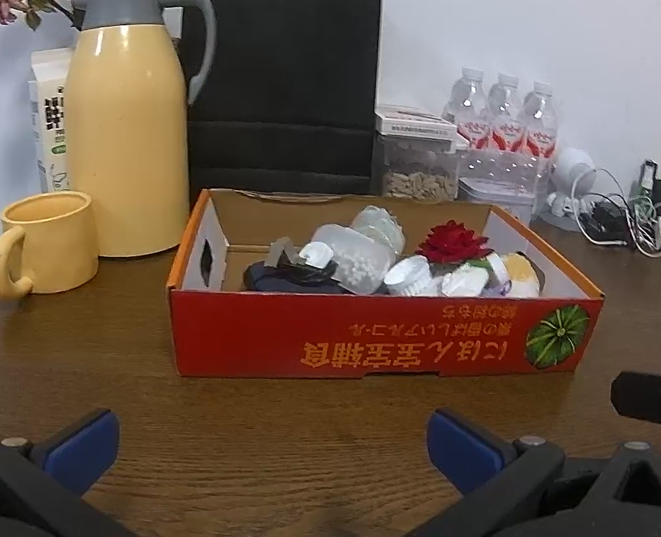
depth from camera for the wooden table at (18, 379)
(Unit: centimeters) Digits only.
29.8

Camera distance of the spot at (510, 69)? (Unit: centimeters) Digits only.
70.6

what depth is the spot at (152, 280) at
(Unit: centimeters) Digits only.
45.9

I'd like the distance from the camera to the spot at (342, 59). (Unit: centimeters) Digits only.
57.7

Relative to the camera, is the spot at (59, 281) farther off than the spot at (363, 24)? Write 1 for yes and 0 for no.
0

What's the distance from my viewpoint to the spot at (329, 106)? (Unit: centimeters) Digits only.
60.1

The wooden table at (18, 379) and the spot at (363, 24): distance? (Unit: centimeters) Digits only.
54.2

